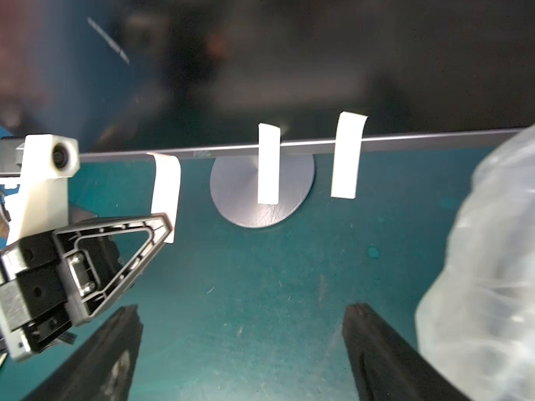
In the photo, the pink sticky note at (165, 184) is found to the left of the gripper.
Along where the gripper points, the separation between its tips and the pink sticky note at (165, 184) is 4.9in.
